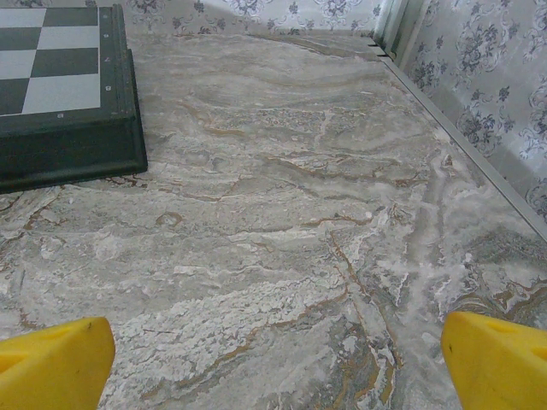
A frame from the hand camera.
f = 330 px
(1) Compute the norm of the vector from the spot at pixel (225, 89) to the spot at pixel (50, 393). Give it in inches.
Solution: 10.6 in
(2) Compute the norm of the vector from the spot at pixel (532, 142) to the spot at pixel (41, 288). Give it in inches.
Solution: 15.2 in
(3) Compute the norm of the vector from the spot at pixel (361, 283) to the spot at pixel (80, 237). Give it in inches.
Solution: 6.1 in
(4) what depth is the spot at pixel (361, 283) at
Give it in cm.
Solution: 18.0 cm
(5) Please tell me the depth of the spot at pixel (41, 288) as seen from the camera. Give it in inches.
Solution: 6.3 in
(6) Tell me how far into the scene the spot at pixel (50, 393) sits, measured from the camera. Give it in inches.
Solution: 2.8 in
